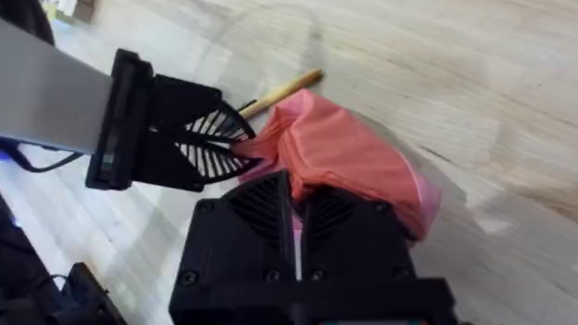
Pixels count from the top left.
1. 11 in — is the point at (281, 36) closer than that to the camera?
no
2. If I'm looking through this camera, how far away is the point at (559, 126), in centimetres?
approx. 24.7 cm
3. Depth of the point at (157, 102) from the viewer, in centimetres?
approx. 24.3 cm
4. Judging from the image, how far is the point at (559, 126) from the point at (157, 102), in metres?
approx. 0.295 m
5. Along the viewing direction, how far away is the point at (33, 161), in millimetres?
approx. 627 mm
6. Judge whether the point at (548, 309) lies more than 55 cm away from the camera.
no
